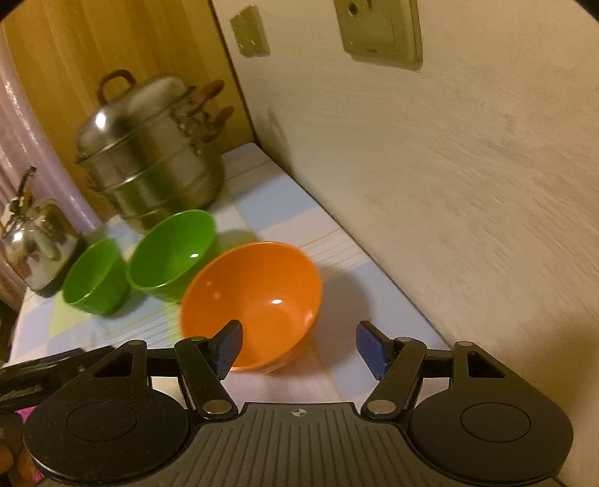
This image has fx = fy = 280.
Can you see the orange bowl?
Yes.
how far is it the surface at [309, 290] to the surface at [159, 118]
Approximately 361 mm.
